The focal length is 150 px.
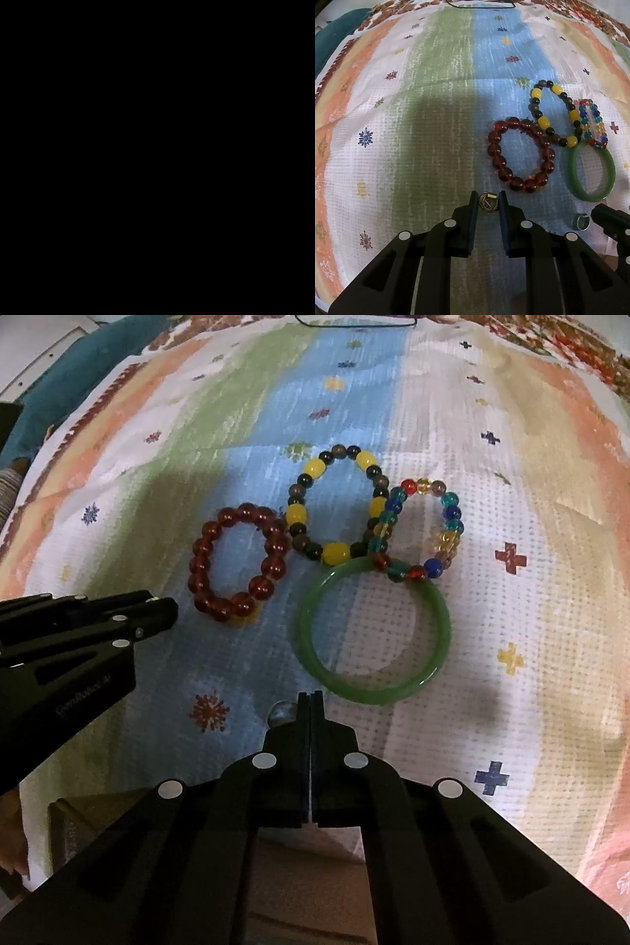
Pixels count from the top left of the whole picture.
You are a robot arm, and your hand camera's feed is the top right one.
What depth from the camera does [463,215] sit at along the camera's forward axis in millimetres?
89

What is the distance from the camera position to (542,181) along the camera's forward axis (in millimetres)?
126

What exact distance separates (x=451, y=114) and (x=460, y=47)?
13.3cm

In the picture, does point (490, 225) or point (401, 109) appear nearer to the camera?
point (490, 225)

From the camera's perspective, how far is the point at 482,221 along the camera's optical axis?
0.121 meters

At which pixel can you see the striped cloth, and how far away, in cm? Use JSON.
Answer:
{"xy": [388, 121], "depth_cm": 15.1}

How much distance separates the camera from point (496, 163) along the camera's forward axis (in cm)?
13.5

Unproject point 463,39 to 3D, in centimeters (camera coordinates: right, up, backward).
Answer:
(-2.2, 20.3, -19.6)

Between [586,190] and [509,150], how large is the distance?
0.097 m

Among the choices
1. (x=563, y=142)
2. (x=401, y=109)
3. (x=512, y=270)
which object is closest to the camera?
(x=512, y=270)

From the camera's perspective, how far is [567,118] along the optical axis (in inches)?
5.72

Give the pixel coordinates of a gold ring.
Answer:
(487,205)

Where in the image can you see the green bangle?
(592,173)

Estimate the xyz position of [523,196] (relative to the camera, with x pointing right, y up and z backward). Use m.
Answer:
(0.046, -0.036, -0.127)

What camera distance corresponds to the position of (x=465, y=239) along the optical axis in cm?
7.0

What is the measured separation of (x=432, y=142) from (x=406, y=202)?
6.3cm

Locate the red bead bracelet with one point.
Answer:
(521, 155)

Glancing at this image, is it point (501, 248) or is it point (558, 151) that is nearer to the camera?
point (501, 248)

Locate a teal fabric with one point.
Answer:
(317, 48)

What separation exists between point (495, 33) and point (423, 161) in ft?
0.831

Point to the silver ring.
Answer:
(580, 220)

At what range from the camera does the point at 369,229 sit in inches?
4.60

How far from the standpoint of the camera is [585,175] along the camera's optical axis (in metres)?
0.127
